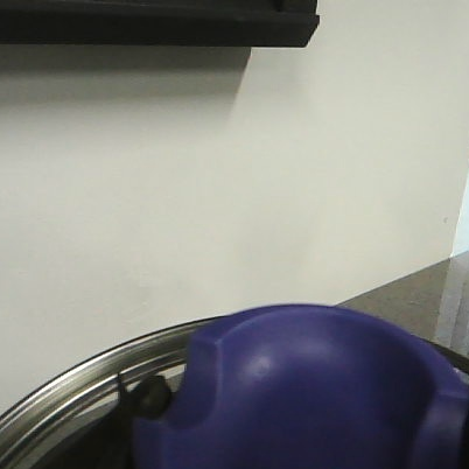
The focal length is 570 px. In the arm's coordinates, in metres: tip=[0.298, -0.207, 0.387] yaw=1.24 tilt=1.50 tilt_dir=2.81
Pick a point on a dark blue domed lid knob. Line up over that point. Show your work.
Dark blue domed lid knob: pixel (302, 438)
Where the gripper would land: (306, 420)
Error right in the picture ≈ -0.001 m
Error up in the picture ≈ -0.010 m
Picture right, in the arm's axes = (cos(yaw), sin(yaw)) = (cos(1.24), sin(1.24)) = (0.325, 0.946)
Picture up, in the arm's axes = (-sin(yaw), cos(yaw)) = (-0.946, 0.325)
Move = error right × picture right + error up × picture up = -0.001 × (0.325, 0.946) + (-0.010) × (-0.946, 0.325) = (0.009, -0.004) m
New position = tip + move = (0.298, -0.207) + (0.009, -0.004) = (0.307, -0.211) m
Length of the move = √(0.009² + (-0.004)²) = 0.010 m
Lined up before the move (within 0.02 m)? 0.010 < 0.02, so yes
